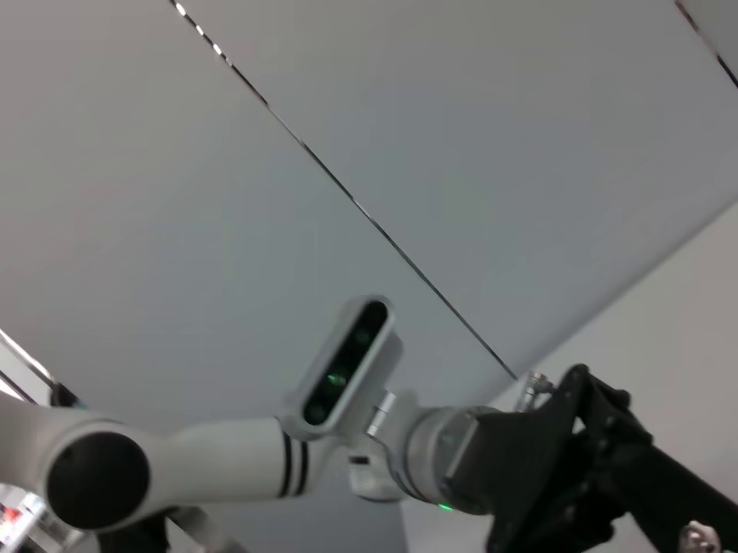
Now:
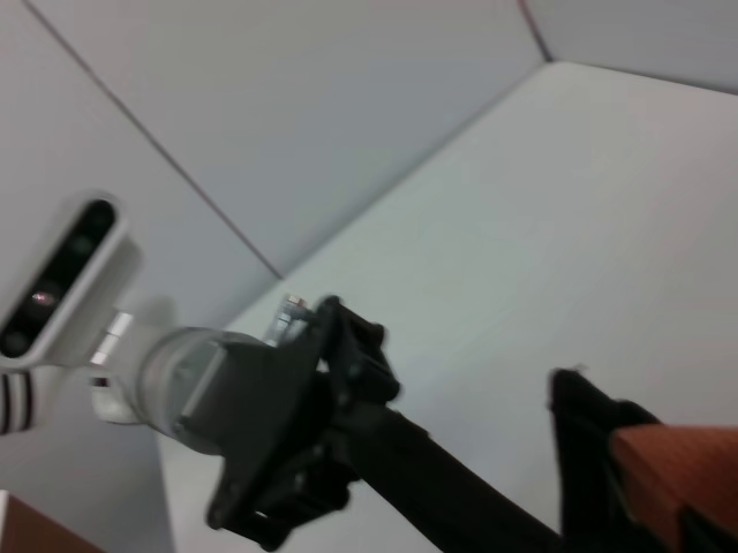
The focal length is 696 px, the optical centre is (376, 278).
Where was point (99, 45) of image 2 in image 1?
[371, 181]
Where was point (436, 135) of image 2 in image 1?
[684, 240]
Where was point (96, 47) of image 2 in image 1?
[369, 183]
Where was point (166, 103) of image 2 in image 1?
[423, 224]
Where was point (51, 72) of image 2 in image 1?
[334, 205]
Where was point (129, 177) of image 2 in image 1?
[391, 290]
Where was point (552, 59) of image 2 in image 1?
out of view
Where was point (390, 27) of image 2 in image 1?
[629, 141]
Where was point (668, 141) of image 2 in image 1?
out of view
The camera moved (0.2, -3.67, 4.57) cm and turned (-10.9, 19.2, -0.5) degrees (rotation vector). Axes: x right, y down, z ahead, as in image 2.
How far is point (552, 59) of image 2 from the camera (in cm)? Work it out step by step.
Match in image 1: out of view, so can't triangulate
Depth by eye ≈ 80.9 cm
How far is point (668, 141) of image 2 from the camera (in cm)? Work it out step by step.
Match in image 1: out of view, so can't triangulate
Depth by eye ≈ 58.7 cm
